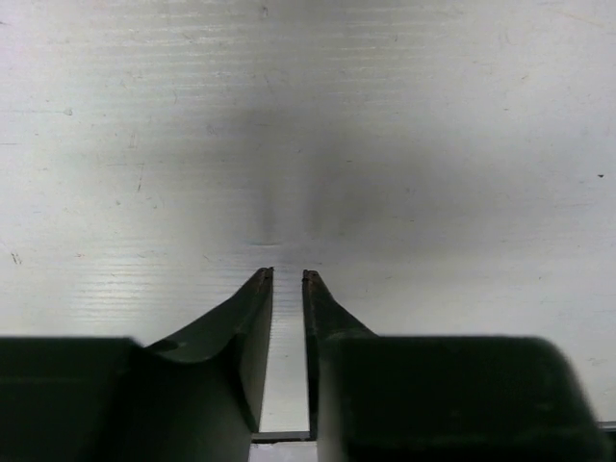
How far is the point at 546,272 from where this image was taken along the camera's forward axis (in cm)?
16.9

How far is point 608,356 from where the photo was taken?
0.226 m

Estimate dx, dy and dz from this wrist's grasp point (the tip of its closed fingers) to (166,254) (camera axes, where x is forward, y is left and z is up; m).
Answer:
(0.005, 0.049, 0.009)

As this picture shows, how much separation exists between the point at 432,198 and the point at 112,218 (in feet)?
0.391

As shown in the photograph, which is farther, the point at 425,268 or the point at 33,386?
the point at 425,268

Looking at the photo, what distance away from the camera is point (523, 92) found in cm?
11.1

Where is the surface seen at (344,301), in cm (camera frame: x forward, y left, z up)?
(18.0, -2.1, -3.2)

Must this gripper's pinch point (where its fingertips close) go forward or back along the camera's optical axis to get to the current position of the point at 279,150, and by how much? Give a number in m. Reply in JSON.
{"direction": "back", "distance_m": 0.027}

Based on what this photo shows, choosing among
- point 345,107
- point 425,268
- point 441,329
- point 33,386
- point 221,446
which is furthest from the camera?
point 441,329

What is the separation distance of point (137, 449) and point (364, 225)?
0.120 metres

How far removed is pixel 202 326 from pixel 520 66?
0.364 feet

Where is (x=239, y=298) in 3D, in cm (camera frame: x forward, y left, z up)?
(10.8, 1.8, -1.8)

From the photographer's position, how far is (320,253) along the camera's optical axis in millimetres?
157

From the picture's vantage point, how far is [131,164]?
0.409 ft

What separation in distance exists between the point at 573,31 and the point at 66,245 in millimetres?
183

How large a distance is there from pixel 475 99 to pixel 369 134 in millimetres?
33

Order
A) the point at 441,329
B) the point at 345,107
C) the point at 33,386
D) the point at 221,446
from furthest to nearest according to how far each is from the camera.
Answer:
the point at 441,329 > the point at 345,107 > the point at 221,446 > the point at 33,386

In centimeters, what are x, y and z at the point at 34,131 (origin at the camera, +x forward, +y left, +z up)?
(11.6, 8.2, 3.2)

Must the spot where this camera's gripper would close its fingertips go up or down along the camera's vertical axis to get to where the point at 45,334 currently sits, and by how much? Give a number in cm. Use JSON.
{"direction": "down", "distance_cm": 3.5}

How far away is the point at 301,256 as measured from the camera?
15.8cm

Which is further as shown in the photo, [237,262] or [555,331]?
[555,331]

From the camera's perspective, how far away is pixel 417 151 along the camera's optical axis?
0.124m

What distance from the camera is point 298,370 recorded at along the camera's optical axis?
0.743 ft

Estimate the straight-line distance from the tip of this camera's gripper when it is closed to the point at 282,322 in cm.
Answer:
5.0

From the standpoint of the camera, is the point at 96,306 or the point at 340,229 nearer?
the point at 340,229

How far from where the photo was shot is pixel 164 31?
0.097 metres

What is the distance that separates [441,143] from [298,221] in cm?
5.7
